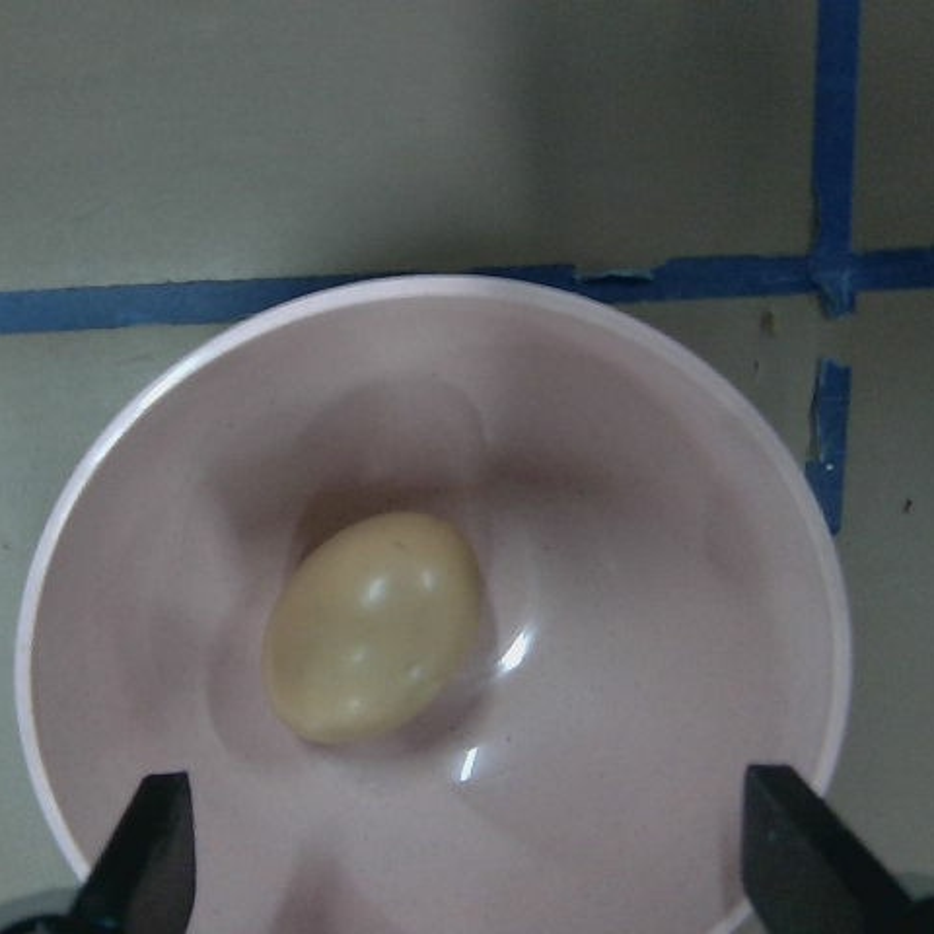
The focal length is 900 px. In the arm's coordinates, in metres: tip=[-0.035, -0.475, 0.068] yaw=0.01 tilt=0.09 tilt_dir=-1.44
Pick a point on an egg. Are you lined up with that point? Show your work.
Egg: pixel (374, 621)
Where the gripper would land: (444, 696)
Error right in the picture ~ -0.015 m
Error up in the picture ~ 0.018 m
Picture right, in the arm's axes = (cos(yaw), sin(yaw)) = (cos(0.01), sin(0.01)) = (1.000, 0.010)
Picture up, in the arm's axes = (-sin(yaw), cos(yaw)) = (-0.010, 1.000)
Move = error right * picture right + error up * picture up = -0.015 * (1.000, 0.010) + 0.018 * (-0.010, 1.000) = (-0.015, 0.018) m
New position = tip + move = (-0.035, -0.475) + (-0.015, 0.018) = (-0.050, -0.457) m
Length of the move = sqrt((-0.015)**2 + 0.018**2) = 0.023 m
Lined up (within 0.02 m)? 0.023 >= 0.02, so no
